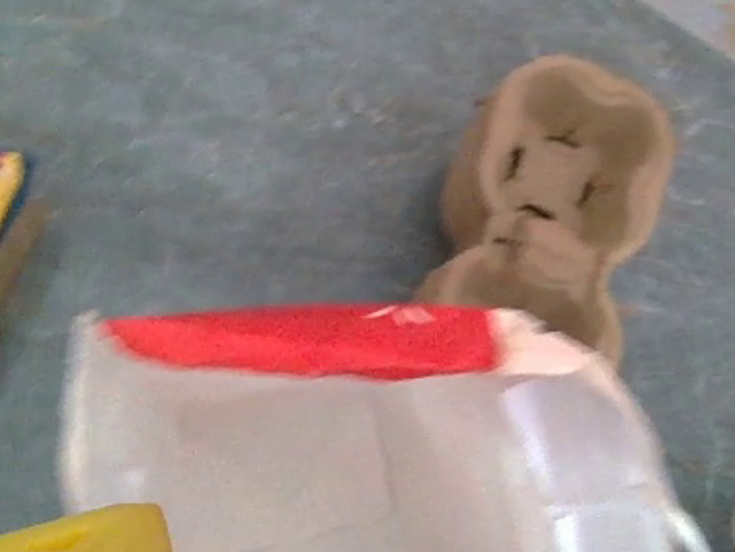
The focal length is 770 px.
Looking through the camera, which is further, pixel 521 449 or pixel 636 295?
pixel 636 295

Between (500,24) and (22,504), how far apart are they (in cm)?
42.7

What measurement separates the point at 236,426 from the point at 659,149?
0.278m

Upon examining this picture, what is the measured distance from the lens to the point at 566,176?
1.442ft

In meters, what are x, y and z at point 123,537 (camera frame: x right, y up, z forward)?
(-0.026, -0.029, 0.087)

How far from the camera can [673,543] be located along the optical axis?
204 millimetres

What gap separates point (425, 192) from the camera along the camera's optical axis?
0.497 meters

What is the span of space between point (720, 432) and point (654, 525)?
1.125 feet

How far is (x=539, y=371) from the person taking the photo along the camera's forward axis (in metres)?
0.204

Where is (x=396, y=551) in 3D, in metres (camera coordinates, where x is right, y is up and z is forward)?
(0.017, -0.153, 0.431)

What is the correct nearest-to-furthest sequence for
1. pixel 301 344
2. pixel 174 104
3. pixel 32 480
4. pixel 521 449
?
pixel 301 344, pixel 521 449, pixel 32 480, pixel 174 104

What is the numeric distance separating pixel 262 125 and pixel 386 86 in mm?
90

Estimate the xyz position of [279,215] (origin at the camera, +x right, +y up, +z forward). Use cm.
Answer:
(-5.2, 3.7, 47.1)

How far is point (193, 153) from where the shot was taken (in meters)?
0.470

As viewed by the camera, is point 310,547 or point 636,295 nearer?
point 310,547

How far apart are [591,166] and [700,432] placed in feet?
0.650

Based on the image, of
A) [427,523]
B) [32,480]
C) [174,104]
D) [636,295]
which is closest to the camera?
[32,480]

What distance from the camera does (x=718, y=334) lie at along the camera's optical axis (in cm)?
51.8

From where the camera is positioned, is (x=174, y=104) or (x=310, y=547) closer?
(x=310, y=547)

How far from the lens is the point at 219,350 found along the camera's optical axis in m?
0.196

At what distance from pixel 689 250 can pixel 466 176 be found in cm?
21.7

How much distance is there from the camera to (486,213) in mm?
392

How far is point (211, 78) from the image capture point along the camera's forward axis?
48.6 centimetres
